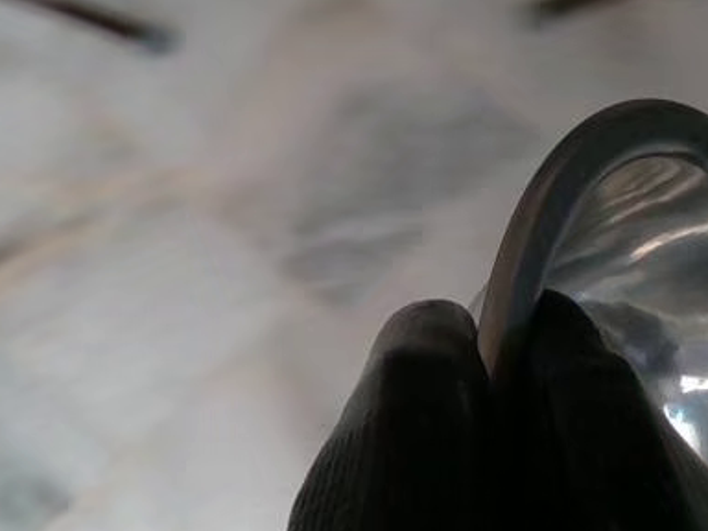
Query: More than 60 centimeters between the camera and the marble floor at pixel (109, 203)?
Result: Yes.
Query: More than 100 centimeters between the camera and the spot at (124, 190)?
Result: No.
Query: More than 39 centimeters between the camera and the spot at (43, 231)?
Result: Yes.
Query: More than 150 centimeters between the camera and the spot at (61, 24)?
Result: No.
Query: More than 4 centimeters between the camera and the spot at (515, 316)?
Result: Yes.
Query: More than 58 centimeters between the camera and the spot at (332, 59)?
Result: Yes.
